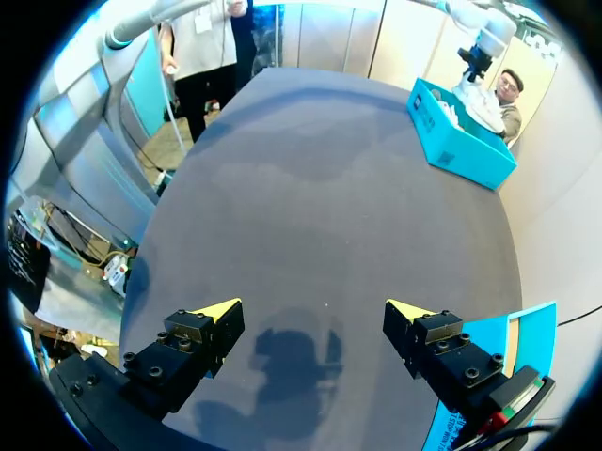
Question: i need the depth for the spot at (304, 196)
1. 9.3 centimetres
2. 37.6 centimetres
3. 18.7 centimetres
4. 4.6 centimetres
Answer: 2

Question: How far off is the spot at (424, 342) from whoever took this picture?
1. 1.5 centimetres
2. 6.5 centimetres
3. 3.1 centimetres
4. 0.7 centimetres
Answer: 2

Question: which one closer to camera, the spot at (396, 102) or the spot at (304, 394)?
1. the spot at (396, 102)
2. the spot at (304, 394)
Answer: 2

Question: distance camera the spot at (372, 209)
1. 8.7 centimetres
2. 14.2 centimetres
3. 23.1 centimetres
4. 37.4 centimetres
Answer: 4

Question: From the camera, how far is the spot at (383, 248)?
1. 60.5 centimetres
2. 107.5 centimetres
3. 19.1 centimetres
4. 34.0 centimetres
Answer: 4

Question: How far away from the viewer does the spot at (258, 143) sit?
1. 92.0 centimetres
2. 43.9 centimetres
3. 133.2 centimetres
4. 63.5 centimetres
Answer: 2

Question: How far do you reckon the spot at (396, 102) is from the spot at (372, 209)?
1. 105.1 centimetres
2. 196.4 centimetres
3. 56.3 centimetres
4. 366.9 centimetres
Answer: 3

